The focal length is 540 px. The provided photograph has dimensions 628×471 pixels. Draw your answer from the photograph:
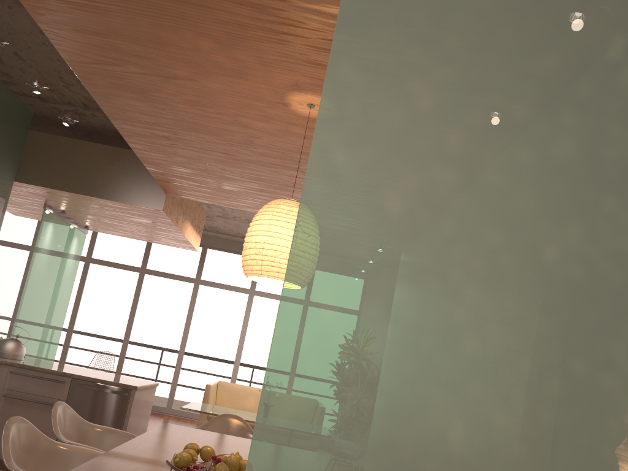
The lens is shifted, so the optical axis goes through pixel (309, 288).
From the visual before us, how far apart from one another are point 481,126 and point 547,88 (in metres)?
0.03

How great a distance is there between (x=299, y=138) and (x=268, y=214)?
96cm

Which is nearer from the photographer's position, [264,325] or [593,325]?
[593,325]

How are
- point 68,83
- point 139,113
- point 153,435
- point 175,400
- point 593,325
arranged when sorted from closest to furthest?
point 593,325, point 153,435, point 139,113, point 68,83, point 175,400

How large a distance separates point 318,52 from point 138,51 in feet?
3.29

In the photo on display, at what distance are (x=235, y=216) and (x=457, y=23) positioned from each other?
8444 mm

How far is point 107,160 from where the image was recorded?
565 centimetres

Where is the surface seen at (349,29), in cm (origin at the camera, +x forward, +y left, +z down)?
(20, -1, -10)

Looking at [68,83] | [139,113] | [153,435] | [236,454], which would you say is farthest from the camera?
[68,83]

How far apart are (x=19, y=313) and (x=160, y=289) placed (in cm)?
368

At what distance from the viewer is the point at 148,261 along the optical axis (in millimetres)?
9958

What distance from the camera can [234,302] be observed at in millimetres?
9916

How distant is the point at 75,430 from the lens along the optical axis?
3.37m

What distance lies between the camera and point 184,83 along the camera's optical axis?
3.09 metres

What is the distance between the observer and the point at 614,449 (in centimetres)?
18

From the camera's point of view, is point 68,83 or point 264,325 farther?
point 264,325

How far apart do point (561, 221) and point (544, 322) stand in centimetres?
4

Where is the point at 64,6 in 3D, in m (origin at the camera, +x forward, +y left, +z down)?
(2.56, 1.16, -1.33)

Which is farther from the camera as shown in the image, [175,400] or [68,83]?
[175,400]

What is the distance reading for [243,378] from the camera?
32.0 ft

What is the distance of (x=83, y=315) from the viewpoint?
385 inches

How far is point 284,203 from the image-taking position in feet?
9.33

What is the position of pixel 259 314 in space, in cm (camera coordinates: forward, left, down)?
(991, 92, 48)
